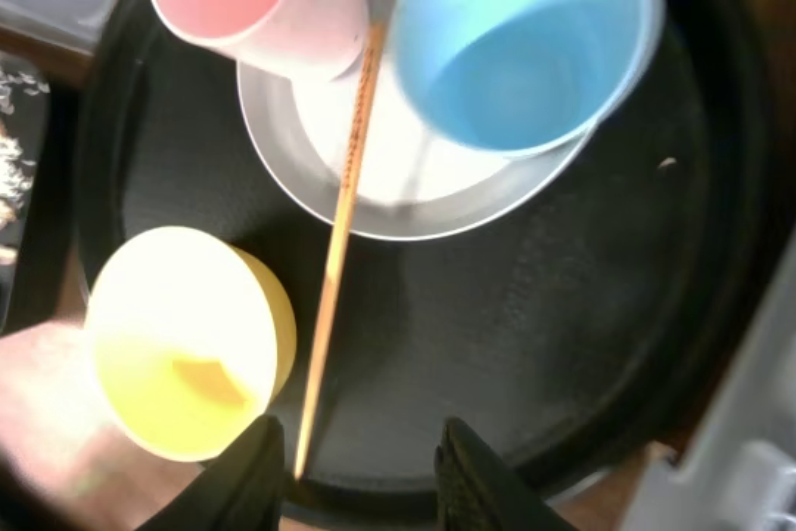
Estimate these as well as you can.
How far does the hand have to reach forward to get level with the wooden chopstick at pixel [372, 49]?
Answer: About 174 mm.
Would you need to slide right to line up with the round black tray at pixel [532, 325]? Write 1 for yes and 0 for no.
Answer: 1
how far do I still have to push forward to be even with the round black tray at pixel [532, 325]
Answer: About 127 mm.
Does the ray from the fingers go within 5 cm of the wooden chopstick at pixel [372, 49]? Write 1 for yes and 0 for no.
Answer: 0
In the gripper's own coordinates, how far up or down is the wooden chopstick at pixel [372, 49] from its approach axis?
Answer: Up by 70 mm.
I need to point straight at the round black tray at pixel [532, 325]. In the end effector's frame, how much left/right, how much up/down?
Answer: Right by 85 mm, then down by 52 mm.
